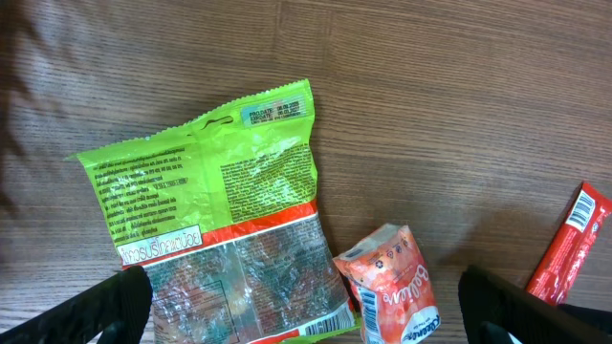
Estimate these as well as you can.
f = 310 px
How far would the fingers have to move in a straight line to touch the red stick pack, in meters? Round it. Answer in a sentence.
That's about 0.27 m.
